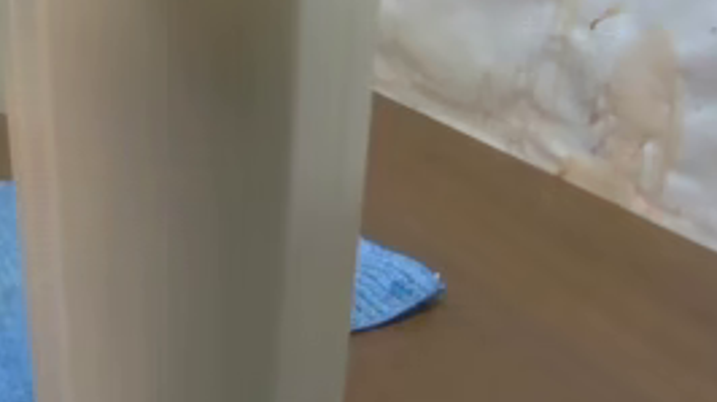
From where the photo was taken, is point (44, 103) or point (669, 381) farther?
point (669, 381)

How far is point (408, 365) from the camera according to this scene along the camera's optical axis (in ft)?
1.48

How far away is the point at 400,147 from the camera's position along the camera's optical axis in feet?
2.47

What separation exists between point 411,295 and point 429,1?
378 mm

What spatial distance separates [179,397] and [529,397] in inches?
15.49

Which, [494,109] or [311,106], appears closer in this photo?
[311,106]

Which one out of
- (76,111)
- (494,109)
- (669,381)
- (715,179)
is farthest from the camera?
(494,109)

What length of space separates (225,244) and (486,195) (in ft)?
2.01

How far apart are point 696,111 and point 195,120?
583 mm

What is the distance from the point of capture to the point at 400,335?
0.48 m

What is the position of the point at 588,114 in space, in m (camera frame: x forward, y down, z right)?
(0.666, -0.059, 0.156)

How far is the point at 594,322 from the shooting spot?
0.50 metres

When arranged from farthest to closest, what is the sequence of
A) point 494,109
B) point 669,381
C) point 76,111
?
point 494,109, point 669,381, point 76,111

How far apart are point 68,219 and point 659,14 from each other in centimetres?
59.8

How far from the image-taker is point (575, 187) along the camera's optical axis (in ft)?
2.23

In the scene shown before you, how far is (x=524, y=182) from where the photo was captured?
0.68m

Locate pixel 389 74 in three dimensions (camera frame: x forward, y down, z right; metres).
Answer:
(0.871, -0.119, 0.025)

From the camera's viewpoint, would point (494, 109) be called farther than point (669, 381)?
Yes

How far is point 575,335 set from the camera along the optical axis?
1.600 feet

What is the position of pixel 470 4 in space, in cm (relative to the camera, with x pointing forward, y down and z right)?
(75.4, -15.7, 8.5)

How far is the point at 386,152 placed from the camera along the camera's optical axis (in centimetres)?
73.9

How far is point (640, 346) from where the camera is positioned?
18.89 inches
